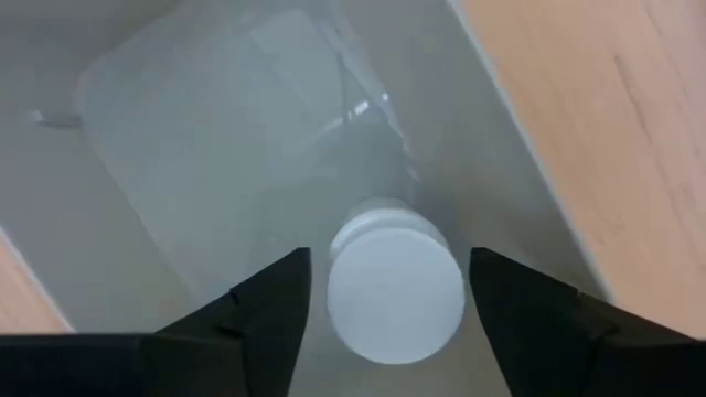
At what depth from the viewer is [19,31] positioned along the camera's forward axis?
0.387ft

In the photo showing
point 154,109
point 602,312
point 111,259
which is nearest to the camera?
point 602,312

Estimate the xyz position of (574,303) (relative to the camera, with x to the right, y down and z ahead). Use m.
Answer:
(0.043, 0.020, 0.069)

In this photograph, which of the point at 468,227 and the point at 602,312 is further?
the point at 468,227

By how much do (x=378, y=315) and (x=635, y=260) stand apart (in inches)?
5.85

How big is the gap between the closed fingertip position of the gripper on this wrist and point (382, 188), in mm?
56

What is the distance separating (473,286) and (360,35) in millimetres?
112

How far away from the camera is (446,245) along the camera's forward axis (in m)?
0.091

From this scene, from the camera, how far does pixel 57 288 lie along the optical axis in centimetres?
11.1

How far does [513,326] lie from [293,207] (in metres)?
0.105

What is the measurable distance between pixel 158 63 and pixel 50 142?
0.052 m

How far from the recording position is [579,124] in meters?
0.160

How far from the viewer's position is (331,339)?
0.168 meters

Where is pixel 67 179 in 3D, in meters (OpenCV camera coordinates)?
(-0.110, -0.008, 0.137)

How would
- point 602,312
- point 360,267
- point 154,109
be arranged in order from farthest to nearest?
point 154,109 → point 360,267 → point 602,312

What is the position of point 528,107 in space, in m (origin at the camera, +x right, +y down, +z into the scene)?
(0.078, -0.041, 0.159)

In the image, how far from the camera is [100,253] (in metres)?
0.132

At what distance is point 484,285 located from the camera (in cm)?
9.5

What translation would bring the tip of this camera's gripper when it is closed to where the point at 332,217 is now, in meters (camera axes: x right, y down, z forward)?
(-0.020, -0.011, 0.052)

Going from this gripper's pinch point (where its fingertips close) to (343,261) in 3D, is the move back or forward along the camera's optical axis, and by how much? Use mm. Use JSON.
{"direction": "back", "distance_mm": 21}

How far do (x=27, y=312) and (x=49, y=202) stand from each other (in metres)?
0.080

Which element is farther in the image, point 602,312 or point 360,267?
point 360,267

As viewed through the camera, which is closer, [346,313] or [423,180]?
[346,313]

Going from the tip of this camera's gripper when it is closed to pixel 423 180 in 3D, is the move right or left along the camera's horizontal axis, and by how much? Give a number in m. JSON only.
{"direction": "right", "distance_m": 0.020}

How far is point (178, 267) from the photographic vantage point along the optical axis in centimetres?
16.4

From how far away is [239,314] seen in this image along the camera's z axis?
0.065 meters

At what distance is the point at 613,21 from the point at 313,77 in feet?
0.441
